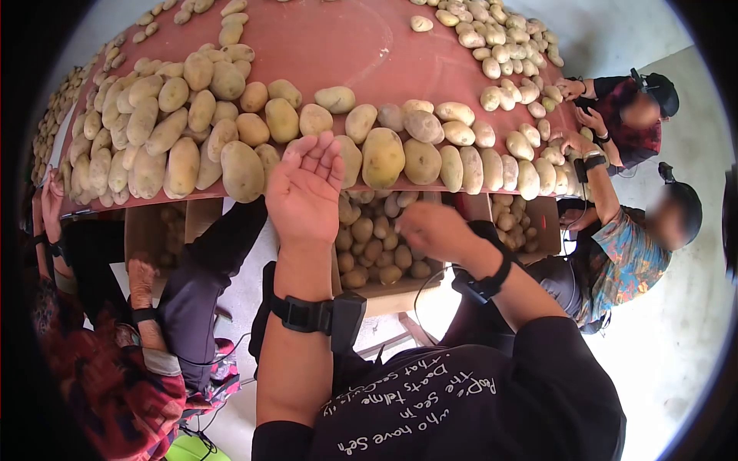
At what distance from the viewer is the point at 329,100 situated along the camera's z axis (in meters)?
0.362

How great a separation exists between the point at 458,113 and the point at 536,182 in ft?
0.793

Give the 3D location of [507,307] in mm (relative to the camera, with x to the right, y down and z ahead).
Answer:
(200, 131, 323)

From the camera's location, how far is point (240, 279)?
27.24 inches

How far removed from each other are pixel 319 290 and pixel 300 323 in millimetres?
43

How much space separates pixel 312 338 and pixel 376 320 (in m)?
0.613

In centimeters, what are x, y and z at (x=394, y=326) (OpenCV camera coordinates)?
(4.6, 36.8, 80.1)

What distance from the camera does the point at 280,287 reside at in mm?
233

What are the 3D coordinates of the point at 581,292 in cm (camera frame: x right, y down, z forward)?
(66.2, 22.2, 55.1)

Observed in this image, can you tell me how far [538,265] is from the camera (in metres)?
0.622

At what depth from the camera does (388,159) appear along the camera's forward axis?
0.352 metres

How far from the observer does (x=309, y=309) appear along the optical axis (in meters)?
0.226

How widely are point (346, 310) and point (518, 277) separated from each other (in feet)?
0.856

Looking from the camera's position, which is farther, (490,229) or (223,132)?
(490,229)

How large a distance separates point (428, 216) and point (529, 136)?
392 millimetres

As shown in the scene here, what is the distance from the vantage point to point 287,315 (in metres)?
0.222

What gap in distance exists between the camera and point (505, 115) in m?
0.500

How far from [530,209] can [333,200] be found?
924mm

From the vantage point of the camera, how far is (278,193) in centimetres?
21.1
